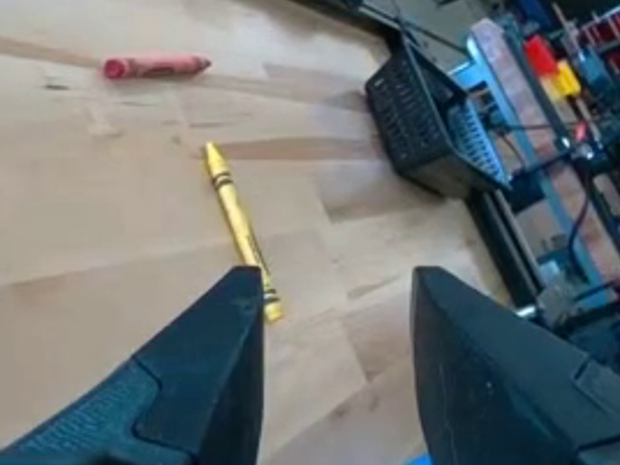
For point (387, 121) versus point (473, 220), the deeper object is point (473, 220).
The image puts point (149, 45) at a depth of 37.3 centimeters.
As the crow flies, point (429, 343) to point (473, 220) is 68.9 centimeters.
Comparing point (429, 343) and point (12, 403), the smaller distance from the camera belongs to point (429, 343).
